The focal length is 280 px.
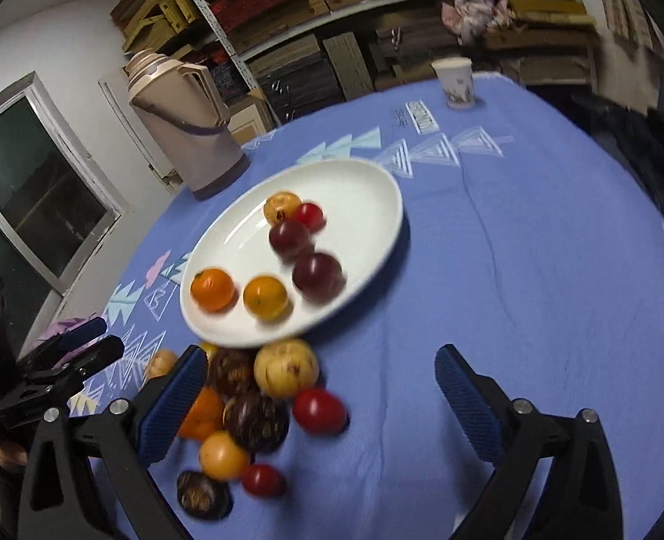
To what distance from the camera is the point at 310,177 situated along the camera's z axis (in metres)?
0.350

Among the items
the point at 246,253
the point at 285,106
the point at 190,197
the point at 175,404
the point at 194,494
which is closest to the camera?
the point at 175,404

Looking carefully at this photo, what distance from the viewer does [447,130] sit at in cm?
34.8

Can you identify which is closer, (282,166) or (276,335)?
(276,335)

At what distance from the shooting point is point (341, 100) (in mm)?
1262

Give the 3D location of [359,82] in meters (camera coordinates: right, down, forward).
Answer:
(0.151, -0.951, 1.177)

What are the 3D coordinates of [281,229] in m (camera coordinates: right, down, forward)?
(-0.047, -0.038, 0.257)

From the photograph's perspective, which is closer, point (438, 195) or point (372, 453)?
point (372, 453)

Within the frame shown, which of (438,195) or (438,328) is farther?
(438,195)

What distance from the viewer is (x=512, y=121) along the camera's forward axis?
0.302 meters

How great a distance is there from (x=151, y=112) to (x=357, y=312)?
0.539 meters

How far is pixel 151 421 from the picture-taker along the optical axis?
60mm

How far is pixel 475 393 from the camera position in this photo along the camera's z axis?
74 millimetres

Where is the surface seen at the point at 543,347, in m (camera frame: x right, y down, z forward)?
(0.136, 0.049, 0.135)

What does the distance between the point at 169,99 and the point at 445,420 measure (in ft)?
2.072

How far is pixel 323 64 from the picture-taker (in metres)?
1.112

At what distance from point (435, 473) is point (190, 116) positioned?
629 mm

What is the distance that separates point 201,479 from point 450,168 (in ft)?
1.261

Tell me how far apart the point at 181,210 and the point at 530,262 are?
671 millimetres

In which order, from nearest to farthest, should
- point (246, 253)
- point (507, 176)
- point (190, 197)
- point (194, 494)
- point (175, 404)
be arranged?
point (175, 404)
point (194, 494)
point (507, 176)
point (246, 253)
point (190, 197)

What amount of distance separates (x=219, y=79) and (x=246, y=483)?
1745 millimetres

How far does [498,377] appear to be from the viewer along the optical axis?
0.139m

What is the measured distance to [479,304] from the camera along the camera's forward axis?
0.578ft
